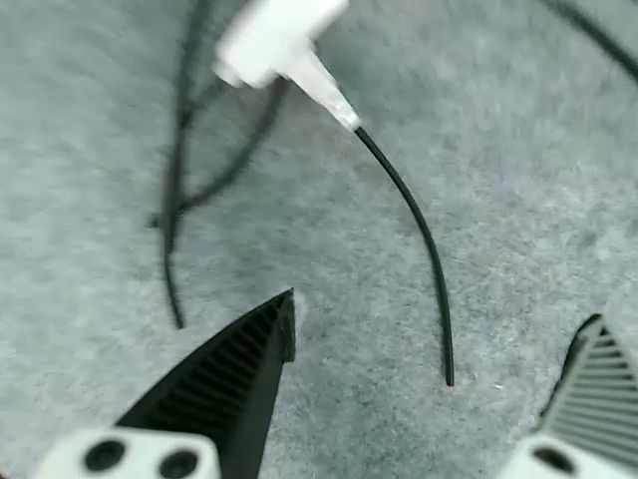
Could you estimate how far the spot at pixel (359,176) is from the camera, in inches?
Approximately 7.8in.
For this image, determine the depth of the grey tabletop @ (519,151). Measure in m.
About 0.189m.
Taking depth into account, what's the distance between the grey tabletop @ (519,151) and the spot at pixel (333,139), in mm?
Looks like 79mm.
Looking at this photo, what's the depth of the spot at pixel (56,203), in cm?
Close to 21.8cm.
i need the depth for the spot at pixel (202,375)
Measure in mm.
That's 93mm.
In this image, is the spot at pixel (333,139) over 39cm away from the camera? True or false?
False
